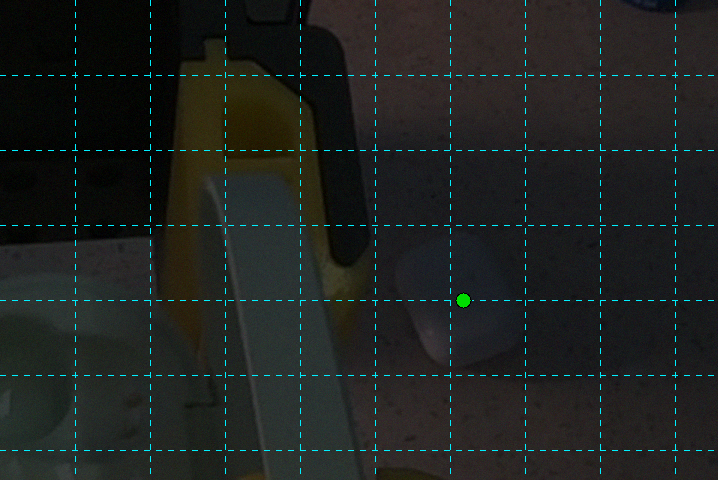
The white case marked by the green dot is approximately forty-three millimetres in width.
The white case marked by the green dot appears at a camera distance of three hundred ninety-five millimetres.
